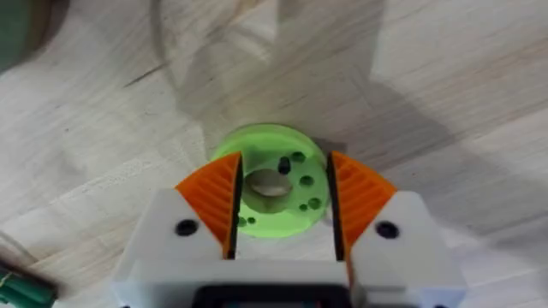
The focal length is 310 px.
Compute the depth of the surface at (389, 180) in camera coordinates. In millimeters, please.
roughly 231 millimeters
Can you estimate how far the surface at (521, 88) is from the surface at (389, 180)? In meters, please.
roughly 0.100 meters
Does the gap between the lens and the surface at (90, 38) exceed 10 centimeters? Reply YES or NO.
YES
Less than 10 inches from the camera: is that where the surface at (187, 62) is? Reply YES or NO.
YES
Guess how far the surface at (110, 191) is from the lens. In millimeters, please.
roughly 253 millimeters
